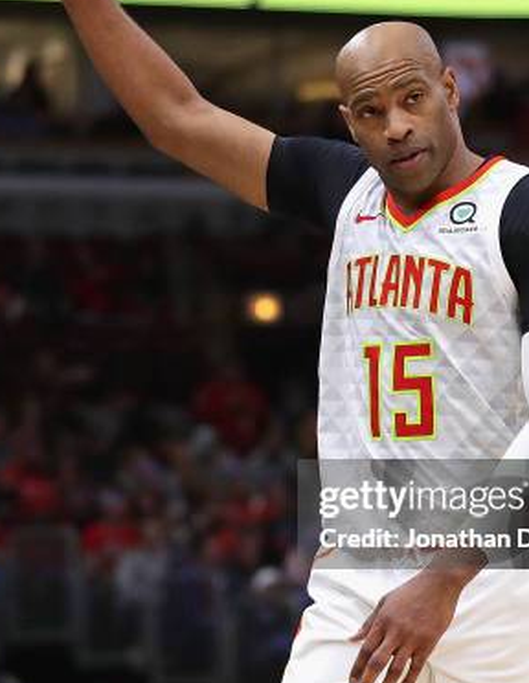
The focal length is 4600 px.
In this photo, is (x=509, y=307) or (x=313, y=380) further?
(x=313, y=380)

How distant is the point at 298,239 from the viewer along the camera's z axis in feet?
163

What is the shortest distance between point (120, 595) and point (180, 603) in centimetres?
51

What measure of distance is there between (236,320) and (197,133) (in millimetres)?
40484

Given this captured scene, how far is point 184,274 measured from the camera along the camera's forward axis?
163 feet

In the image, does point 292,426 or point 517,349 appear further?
point 292,426

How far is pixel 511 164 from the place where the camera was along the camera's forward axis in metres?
8.86

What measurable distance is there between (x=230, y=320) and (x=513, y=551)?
4129 centimetres

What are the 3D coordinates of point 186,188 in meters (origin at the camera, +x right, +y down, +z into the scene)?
(-0.85, -1.66, 49.95)

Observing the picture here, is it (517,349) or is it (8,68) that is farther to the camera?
(8,68)

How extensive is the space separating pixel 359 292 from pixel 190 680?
794 inches

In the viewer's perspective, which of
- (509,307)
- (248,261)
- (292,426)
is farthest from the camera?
(248,261)

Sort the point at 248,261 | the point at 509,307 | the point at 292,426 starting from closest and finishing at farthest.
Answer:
the point at 509,307
the point at 292,426
the point at 248,261

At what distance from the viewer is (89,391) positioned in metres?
42.5

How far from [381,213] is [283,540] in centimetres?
2336

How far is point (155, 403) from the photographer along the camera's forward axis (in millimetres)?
43550

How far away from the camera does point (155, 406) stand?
42581 mm

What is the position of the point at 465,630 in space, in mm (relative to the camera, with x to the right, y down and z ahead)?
(369, 531, 8443)

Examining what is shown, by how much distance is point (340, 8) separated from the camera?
48.5 metres

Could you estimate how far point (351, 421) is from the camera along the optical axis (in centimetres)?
876

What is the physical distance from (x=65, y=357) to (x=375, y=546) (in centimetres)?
3498

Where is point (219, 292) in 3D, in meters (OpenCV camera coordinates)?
(-0.49, -0.53, 49.82)

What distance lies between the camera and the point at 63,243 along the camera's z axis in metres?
46.9
